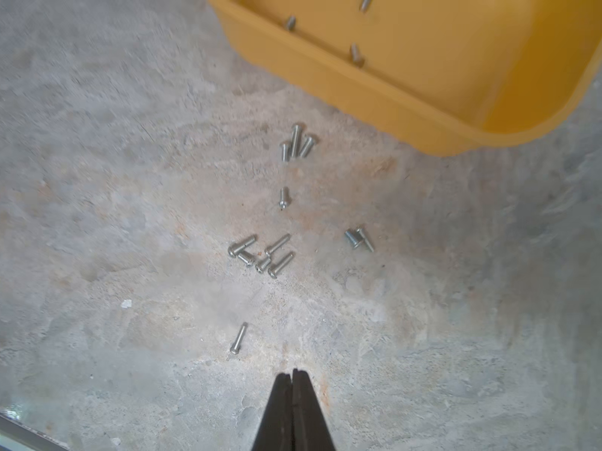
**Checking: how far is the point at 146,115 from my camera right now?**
209mm.

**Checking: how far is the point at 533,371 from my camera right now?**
212mm.

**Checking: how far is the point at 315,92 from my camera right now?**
201mm.

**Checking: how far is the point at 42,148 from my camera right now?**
206mm.

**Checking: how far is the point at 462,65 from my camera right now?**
212mm.

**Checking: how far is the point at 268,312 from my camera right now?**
206mm.

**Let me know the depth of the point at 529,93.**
182mm.

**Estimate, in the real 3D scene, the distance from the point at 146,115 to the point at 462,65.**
257mm.

